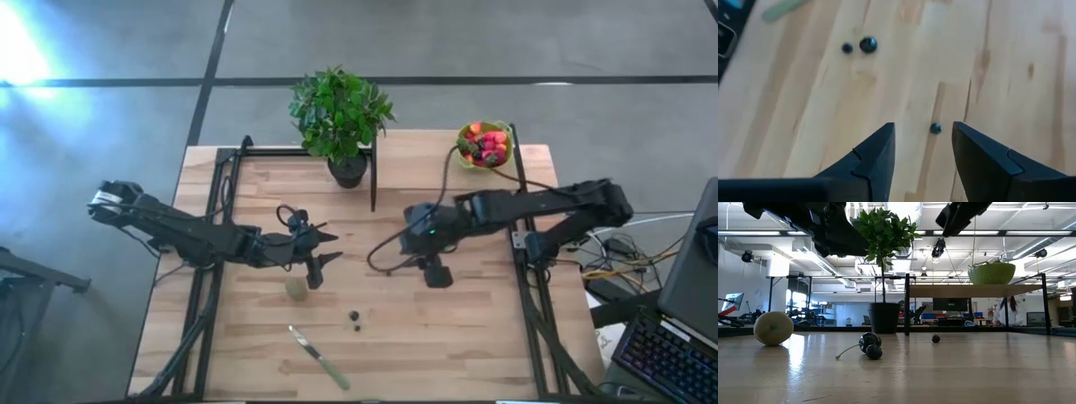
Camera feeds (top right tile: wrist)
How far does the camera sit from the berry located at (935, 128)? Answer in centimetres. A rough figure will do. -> 29 centimetres
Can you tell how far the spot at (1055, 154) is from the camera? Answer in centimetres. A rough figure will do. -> 28 centimetres
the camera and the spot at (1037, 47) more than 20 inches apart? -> nope
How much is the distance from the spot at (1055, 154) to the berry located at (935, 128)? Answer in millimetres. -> 163 millimetres
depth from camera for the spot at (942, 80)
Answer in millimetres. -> 313 millimetres
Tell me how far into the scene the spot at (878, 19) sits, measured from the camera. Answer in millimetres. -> 342 millimetres
